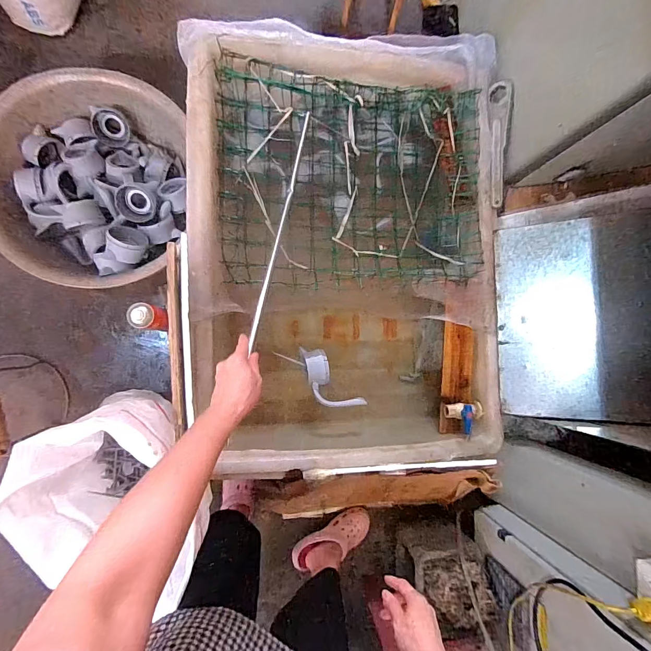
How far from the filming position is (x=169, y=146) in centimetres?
107.7

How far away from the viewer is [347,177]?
98.7 centimetres

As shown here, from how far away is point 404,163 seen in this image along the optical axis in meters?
1.00

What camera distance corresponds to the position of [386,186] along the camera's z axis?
1.00m

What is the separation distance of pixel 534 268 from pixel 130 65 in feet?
4.42

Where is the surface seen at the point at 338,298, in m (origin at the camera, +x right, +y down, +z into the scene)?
(0.038, -0.081, 1.068)

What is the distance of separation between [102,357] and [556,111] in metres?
1.36

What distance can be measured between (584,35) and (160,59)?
118.5 cm

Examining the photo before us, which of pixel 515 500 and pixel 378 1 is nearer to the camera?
pixel 515 500

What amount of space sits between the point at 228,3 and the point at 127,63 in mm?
436

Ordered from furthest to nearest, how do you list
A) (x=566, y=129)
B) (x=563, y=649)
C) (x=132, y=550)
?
(x=566, y=129) → (x=563, y=649) → (x=132, y=550)

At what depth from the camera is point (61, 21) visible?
3.303 ft

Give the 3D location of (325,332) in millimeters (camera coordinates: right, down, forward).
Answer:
(1, 21, 1086)

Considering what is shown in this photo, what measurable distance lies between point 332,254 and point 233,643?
0.80m

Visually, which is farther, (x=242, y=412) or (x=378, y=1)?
(x=378, y=1)

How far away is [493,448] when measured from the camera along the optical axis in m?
0.96

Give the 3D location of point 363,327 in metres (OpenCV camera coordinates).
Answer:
(0.118, 0.006, 1.093)

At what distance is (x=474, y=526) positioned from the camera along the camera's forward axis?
1.02 meters

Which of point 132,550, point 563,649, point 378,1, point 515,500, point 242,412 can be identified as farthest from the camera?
point 378,1

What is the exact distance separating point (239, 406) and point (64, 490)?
667 millimetres

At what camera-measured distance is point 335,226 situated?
97.2 centimetres

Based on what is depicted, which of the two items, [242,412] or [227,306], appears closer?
[242,412]

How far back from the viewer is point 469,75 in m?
0.97
